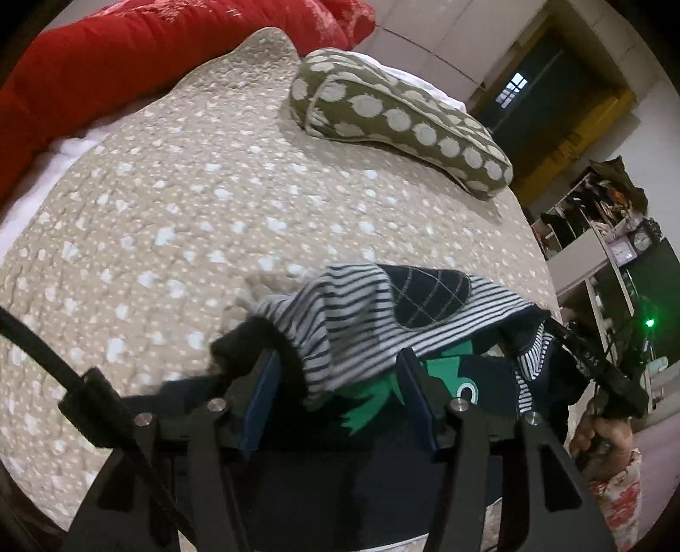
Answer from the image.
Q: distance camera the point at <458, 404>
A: 74 millimeters
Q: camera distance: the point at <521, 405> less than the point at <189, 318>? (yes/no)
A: no
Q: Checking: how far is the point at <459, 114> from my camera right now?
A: 401 millimeters
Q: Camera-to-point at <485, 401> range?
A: 199 millimeters
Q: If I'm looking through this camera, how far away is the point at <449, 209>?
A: 356 millimeters
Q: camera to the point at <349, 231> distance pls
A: 246 millimeters
